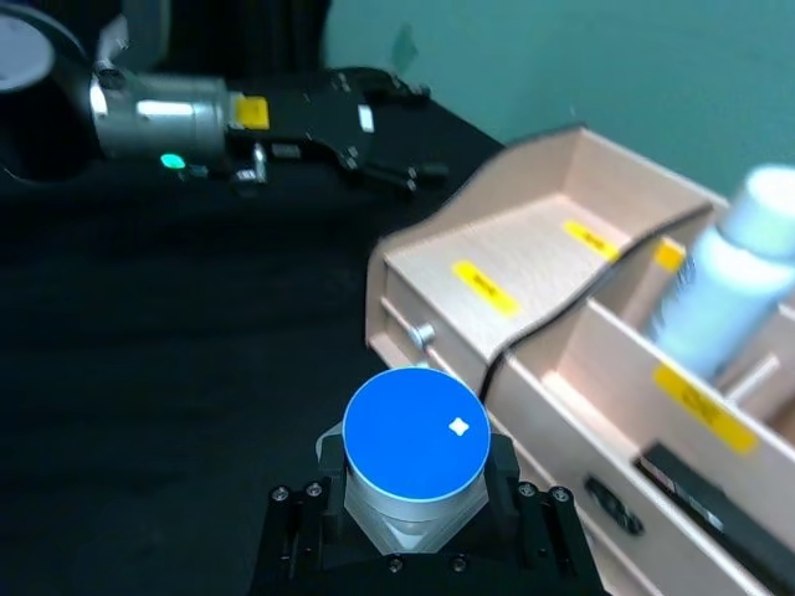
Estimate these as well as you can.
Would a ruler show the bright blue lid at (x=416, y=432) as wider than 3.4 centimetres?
Yes.

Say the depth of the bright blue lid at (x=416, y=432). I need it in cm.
Approx. 15.5 centimetres.

